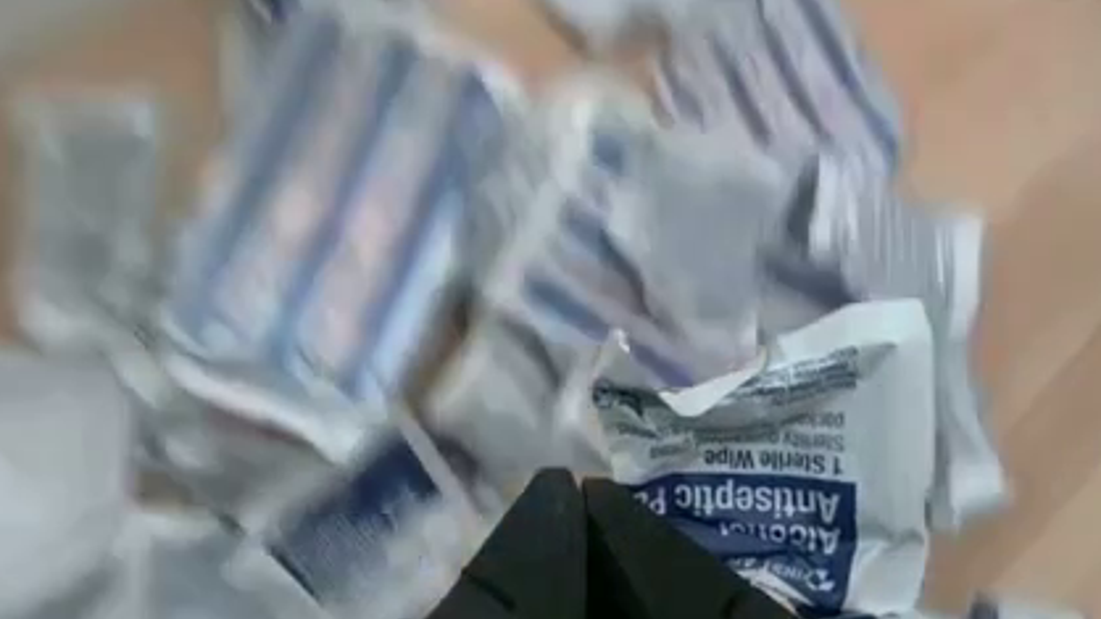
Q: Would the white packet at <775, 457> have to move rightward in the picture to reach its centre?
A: No
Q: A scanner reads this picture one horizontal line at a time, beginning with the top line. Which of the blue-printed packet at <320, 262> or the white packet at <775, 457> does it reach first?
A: The blue-printed packet
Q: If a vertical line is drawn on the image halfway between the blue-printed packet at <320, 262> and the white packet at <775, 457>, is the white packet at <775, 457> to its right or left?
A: Right
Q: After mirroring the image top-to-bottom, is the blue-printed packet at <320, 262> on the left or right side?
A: Left
